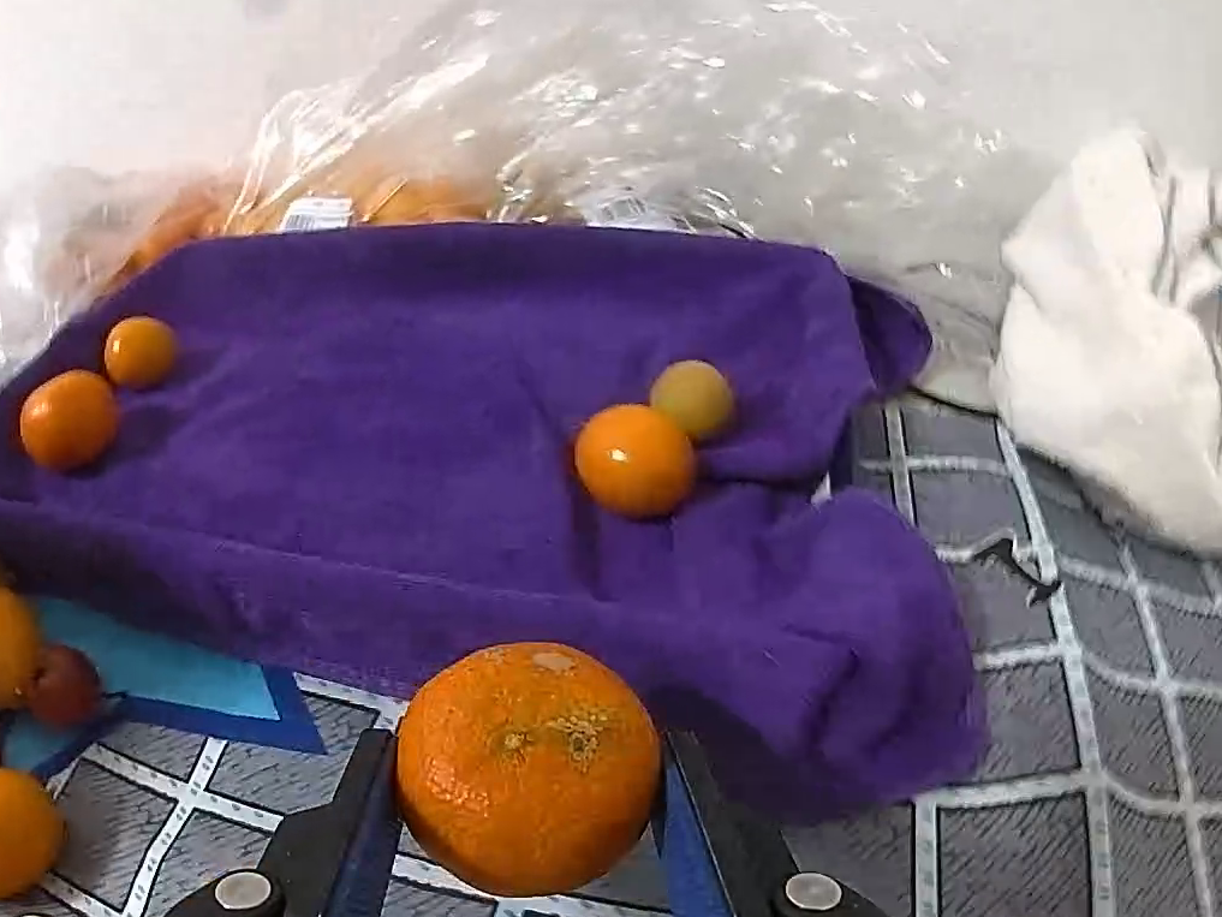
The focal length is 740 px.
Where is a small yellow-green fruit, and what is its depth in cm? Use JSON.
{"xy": [695, 397], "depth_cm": 21.6}
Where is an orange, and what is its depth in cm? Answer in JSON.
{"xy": [635, 460], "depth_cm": 19.6}
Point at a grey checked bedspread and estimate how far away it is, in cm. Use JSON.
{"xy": [1115, 707], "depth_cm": 14.4}
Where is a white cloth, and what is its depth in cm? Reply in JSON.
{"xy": [1151, 370], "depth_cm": 15.9}
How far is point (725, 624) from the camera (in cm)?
14.1
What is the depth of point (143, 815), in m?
0.160
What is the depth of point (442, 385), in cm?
26.9
